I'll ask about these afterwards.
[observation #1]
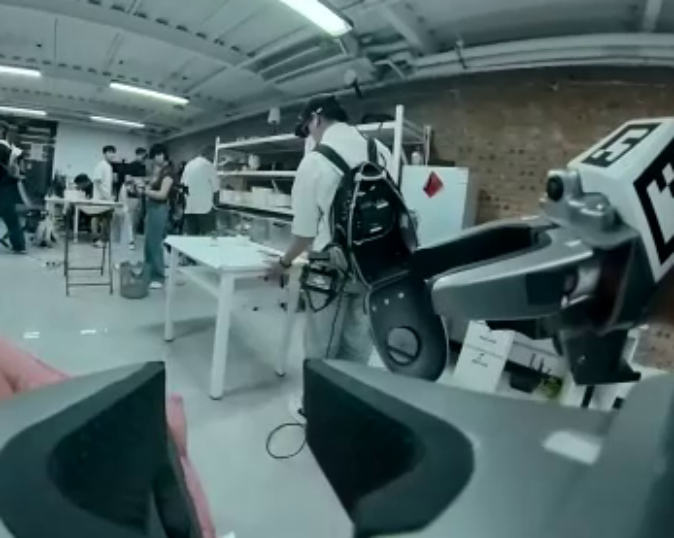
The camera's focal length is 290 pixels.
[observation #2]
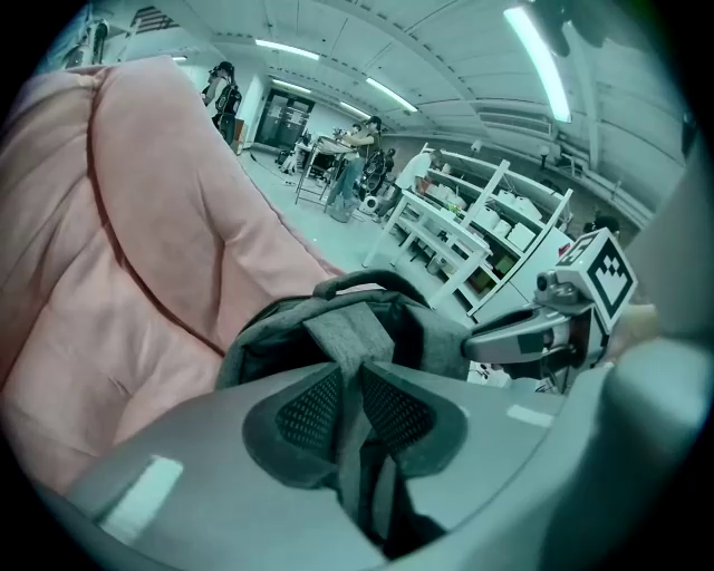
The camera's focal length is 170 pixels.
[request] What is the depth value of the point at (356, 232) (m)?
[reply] 2.34
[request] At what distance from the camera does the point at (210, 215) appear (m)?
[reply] 0.15
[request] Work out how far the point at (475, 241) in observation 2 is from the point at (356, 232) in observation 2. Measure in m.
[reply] 1.68
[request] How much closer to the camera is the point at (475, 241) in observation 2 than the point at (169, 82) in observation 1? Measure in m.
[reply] 2.73
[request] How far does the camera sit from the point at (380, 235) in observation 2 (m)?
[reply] 1.51
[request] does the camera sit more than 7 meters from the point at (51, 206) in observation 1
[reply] No.
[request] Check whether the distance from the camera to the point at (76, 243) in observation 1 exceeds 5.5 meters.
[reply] No.
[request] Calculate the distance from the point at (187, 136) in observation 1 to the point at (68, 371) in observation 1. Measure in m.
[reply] 5.00
